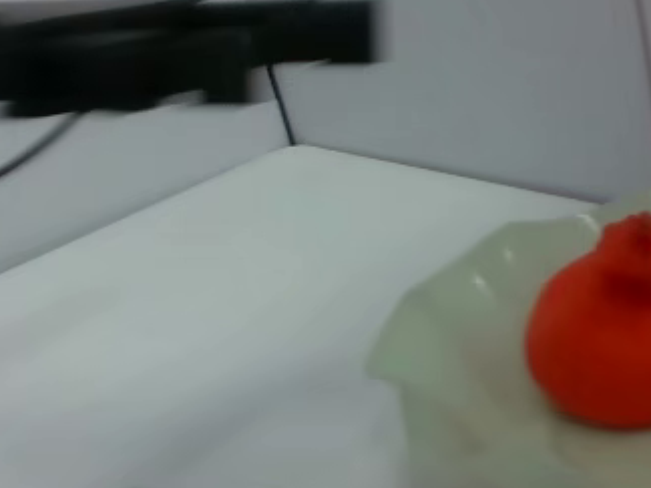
the pale green fruit plate seen at [445, 352]–the spot at pixel [197, 342] distance (millimeters): 203
the orange seen at [639, 326] camera distance (millimeters): 468
the spot at pixel [390, 67] / the orange seen at [639, 326] distance (millimeters): 400
the pale green fruit plate seen at [445, 352] camera range (millimeters): 522
the spot at pixel [57, 292] camera distance (millimeters): 820
